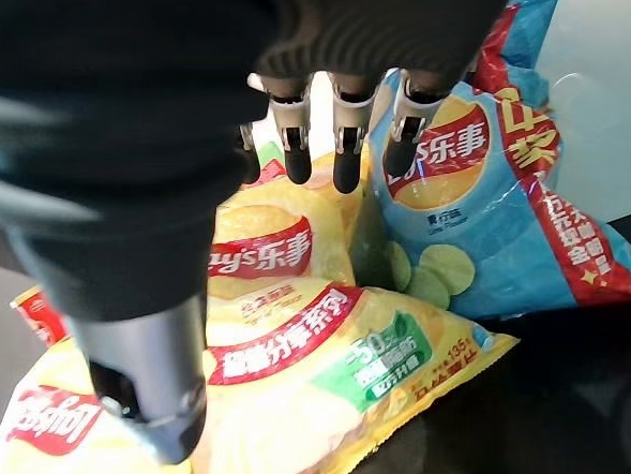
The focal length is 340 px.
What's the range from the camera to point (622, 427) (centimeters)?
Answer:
Maybe 15 centimeters.
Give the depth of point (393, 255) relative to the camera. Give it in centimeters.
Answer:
Estimated at 24 centimeters.
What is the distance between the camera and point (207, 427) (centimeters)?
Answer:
That's 15 centimeters.
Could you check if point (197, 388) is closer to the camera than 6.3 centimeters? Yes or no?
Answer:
No.
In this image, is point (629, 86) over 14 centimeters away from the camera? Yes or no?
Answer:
Yes.
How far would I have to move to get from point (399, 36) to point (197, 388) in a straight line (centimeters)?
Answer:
Around 9 centimeters, point to point.
